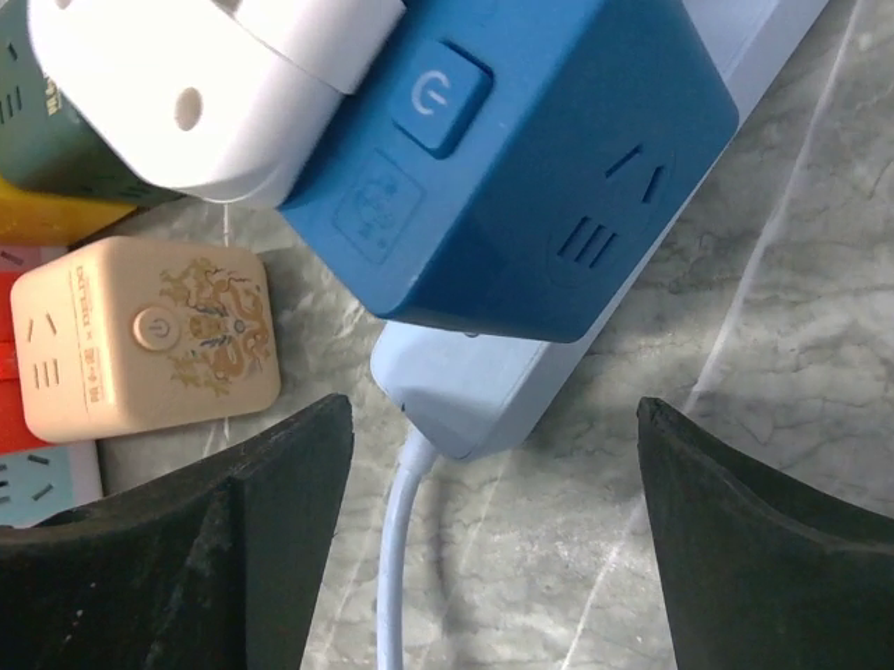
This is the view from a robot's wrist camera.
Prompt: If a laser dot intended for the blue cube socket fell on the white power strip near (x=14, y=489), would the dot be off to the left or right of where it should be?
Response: left

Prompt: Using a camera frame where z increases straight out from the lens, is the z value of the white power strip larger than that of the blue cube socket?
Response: yes

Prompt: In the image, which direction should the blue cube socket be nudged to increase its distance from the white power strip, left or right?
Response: right

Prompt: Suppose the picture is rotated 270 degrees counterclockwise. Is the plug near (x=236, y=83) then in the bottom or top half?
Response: top

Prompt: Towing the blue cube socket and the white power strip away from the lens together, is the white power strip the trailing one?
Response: no

